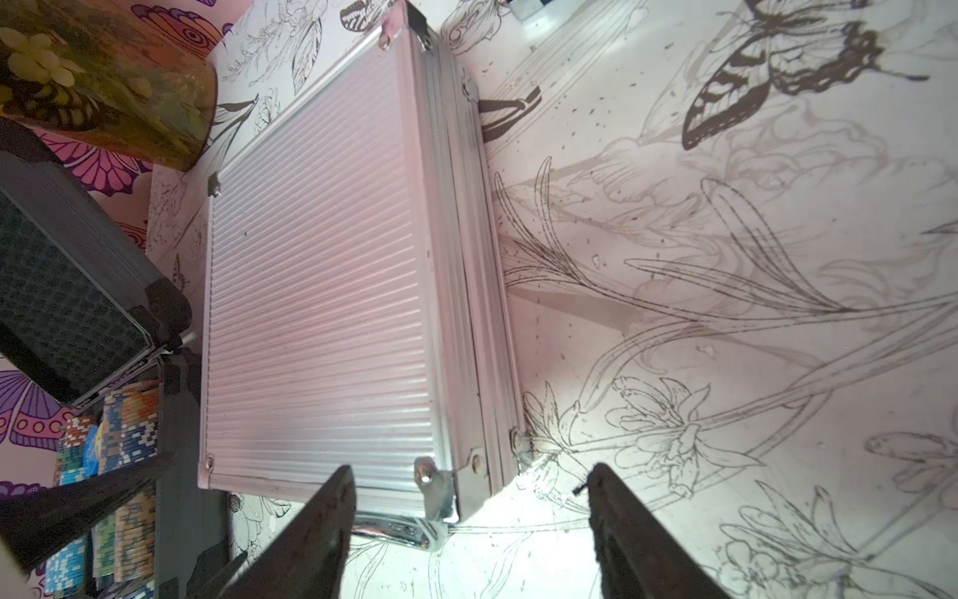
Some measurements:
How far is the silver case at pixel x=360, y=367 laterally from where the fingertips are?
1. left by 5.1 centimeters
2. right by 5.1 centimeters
1
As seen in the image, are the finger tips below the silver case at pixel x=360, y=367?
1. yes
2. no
1
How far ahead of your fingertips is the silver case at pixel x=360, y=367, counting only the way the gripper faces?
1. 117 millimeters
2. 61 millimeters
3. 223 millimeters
2
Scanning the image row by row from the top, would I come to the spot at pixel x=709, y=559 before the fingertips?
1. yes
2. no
2
